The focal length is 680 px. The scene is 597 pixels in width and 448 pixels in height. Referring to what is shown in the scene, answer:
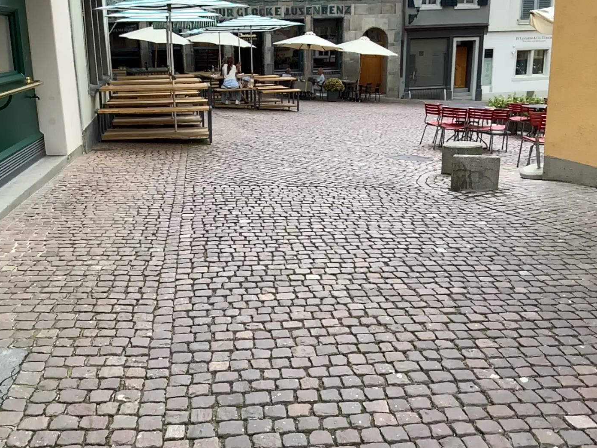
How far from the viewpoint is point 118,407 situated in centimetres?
281

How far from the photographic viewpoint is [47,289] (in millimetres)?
4097

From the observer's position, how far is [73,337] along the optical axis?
345cm

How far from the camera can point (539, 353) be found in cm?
337

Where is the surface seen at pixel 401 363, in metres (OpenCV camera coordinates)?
(0.48, 0.65, 3.25)

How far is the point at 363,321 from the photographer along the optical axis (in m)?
3.74

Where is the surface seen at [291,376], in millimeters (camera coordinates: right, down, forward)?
(-30, 691, 3123)

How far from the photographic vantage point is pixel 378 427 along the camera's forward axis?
2702 millimetres

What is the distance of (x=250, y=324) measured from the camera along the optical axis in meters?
3.69

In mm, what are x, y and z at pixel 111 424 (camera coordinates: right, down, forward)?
(-740, 795, 2690)

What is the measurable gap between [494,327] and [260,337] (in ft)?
4.07

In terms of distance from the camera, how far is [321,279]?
174 inches

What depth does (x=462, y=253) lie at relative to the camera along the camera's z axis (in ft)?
16.4
